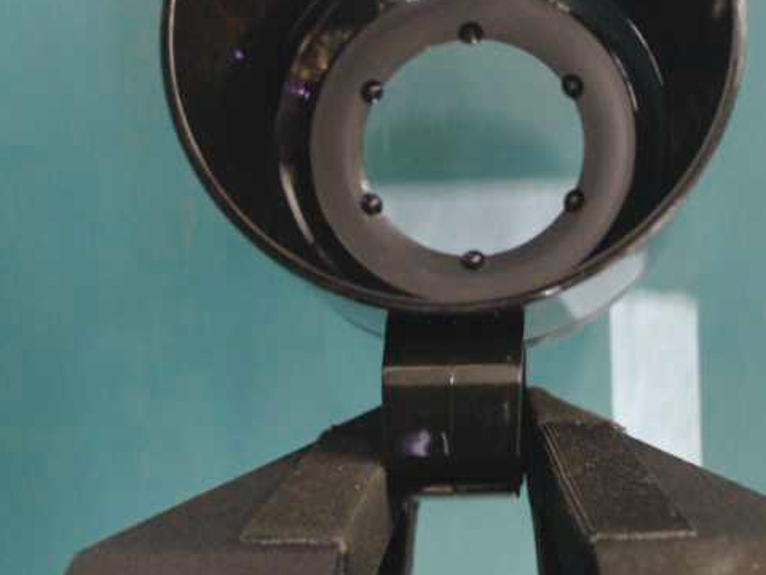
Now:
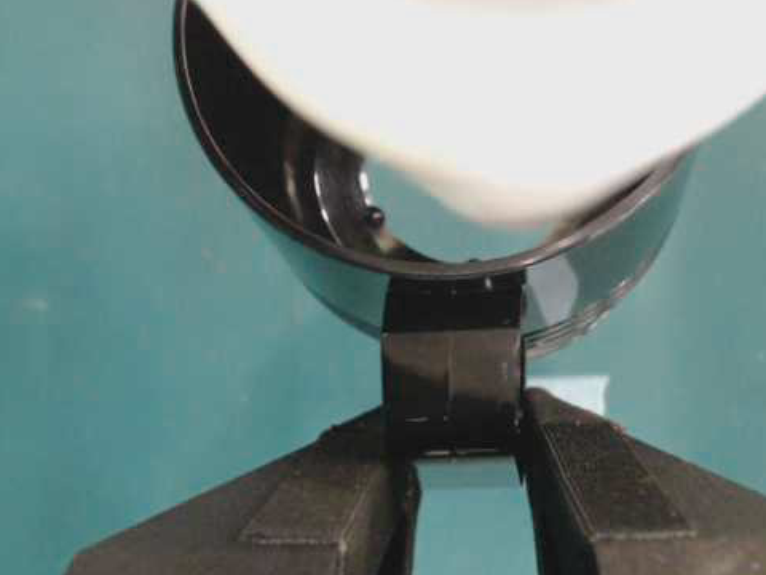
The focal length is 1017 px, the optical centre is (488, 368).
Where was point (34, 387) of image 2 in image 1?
out of view
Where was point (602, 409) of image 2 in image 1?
hidden
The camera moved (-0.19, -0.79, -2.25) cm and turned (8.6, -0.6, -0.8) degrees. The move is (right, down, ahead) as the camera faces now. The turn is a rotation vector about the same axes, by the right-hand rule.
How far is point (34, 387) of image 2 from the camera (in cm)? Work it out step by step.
Match in image 1: out of view, so can't triangulate
Estimated depth ≈ 25.2 cm
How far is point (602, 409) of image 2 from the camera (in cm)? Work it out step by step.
Match in image 1: hidden, so can't triangulate
Estimated depth ≈ 24.0 cm
